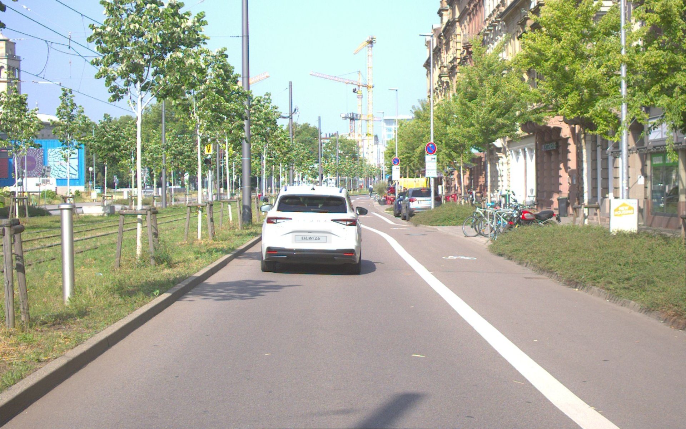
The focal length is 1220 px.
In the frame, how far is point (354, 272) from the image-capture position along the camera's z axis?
22.2 meters

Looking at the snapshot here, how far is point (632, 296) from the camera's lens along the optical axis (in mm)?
17438

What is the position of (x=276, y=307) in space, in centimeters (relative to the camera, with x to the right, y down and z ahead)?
(-82, 122, 1555)

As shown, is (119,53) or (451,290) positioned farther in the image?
(119,53)

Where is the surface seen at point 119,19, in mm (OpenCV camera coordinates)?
(-3899, -3341, 21586)

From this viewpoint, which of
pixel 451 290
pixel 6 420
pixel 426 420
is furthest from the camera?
pixel 451 290

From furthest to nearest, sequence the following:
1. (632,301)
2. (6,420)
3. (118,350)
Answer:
(632,301) > (118,350) > (6,420)

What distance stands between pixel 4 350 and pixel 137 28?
40.3 feet

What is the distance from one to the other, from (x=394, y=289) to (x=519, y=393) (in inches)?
370

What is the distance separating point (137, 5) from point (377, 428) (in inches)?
597

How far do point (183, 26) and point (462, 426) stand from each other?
1454 cm

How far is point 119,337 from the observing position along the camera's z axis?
11.6m

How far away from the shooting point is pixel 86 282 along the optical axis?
1833 centimetres

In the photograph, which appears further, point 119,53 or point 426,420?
point 119,53

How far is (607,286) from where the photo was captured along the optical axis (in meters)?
19.2

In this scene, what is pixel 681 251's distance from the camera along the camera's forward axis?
20.4 meters

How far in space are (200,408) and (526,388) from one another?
8.80 feet

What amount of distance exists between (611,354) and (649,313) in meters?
4.47

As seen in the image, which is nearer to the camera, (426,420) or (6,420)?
(6,420)

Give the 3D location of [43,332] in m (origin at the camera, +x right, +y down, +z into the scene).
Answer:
(-2.78, 1.13, 11.42)

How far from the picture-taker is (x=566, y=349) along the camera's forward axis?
1220cm

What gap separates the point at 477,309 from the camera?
16.0 m

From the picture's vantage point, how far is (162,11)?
2157 centimetres
